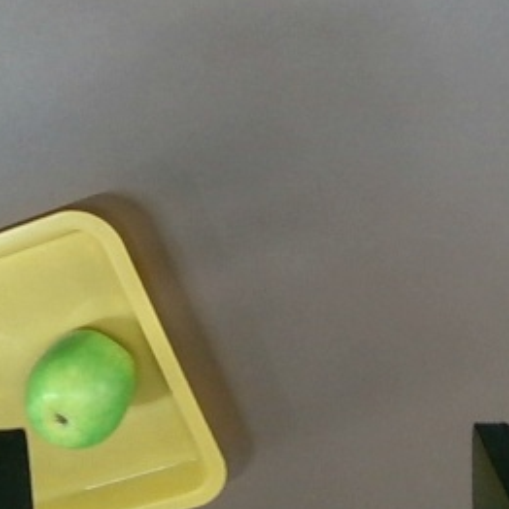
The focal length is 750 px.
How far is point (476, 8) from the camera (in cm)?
50.4
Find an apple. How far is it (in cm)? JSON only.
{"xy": [78, 387], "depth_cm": 53.3}
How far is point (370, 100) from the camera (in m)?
0.527
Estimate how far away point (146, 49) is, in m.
0.528
